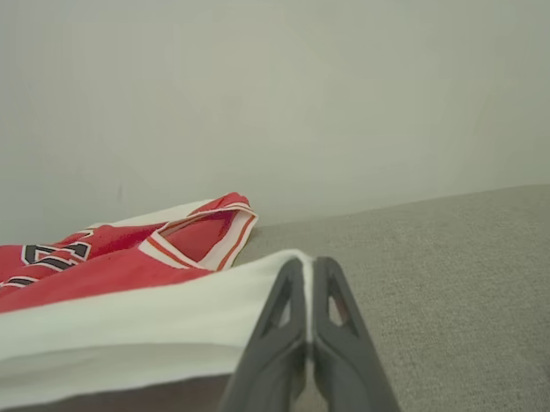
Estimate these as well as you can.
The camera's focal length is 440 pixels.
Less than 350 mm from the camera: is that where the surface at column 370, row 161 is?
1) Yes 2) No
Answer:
2
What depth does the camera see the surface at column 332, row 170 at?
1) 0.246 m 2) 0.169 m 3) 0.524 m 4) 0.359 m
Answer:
3
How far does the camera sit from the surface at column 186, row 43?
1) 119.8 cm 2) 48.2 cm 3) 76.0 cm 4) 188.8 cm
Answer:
2
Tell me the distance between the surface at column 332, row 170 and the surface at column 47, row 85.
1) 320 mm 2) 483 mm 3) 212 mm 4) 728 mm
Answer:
1
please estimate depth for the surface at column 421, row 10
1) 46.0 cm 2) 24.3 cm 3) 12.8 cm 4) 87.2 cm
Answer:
1
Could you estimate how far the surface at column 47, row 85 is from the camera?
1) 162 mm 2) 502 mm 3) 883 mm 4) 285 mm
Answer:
2
